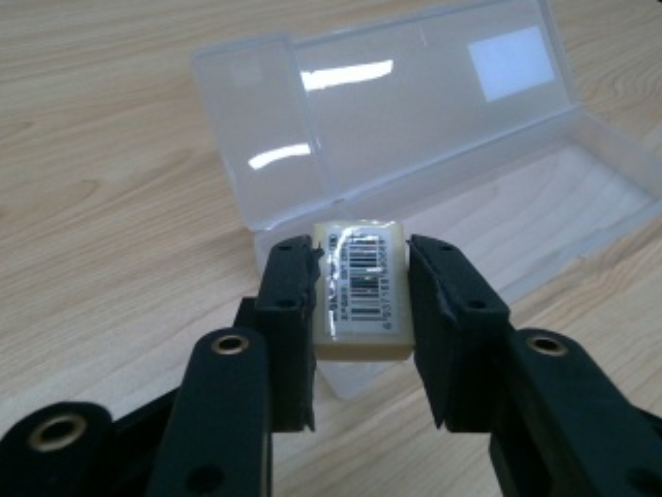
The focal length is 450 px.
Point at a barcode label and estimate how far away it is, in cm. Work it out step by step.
Position in the image: (365, 290)
Edges: (327, 280), (393, 278)
Size in pixels = √((393 - 327)² + (280 - 278)²) = 66 px
Actual size ≈ 1.5 cm
Distance = focal length × actual size / size in pixels = 450 × 1.5 / 66 = 10.2 cm
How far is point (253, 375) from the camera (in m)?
0.065
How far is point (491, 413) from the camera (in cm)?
7.8
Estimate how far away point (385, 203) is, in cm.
21.7
